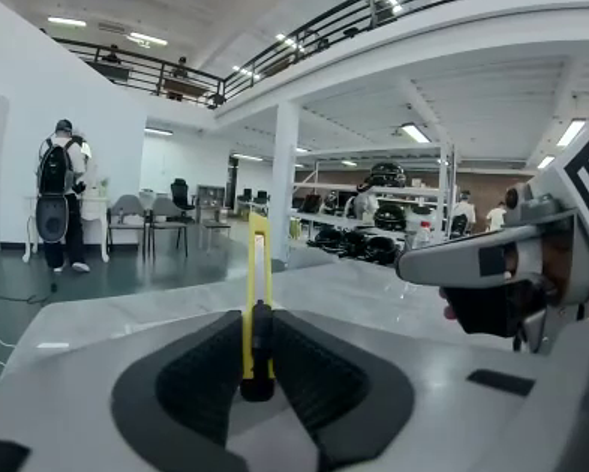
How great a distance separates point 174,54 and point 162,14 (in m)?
1.293

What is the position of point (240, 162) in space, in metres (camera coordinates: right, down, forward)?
(-1.324, -1.830, 5.302)

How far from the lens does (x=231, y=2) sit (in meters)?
3.477

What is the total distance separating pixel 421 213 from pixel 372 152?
2.912 ft

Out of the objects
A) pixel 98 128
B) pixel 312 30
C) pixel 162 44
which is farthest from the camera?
pixel 162 44

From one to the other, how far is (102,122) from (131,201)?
1.109 m

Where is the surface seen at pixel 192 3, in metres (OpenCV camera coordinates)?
(-2.244, -5.578, 3.356)

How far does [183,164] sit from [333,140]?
3.588 metres

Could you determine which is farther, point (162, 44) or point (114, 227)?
point (162, 44)

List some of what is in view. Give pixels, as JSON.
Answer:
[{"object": "knife", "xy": [257, 309]}]

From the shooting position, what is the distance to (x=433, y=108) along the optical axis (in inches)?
125.01

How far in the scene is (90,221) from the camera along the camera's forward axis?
2013mm

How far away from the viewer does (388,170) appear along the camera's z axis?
86.51 inches

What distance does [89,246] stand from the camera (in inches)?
83.15

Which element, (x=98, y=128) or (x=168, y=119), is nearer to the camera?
(x=98, y=128)

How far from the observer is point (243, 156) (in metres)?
5.235

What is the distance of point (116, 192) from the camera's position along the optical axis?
2275 mm

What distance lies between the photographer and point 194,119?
4.034 metres
